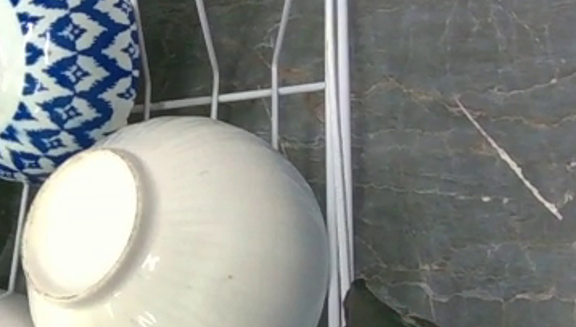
From where this photo was taken, how far away is the spot at pixel (552, 237)? Round it.
Answer: I'd say 12 inches.
Can you measure the spot at pixel (378, 177) to the spot at pixel (61, 189)? Round it.
Answer: ~6 inches
Depth check: is the spot at pixel (144, 226) in front of the spot at pixel (378, 177) from the camera's point of view? (Y/N)
Answer: Y
Which one is deeper in the image, the spot at pixel (61, 189) or the spot at pixel (224, 47)?
Answer: The spot at pixel (224, 47) is further.
Straight-line distance, the spot at pixel (224, 47) to the spot at pixel (552, 237)? Round it.
Answer: roughly 7 inches
Does the spot at pixel (37, 239) or the spot at pixel (370, 15) sit farther from the camera?
Answer: My answer is the spot at pixel (370, 15).
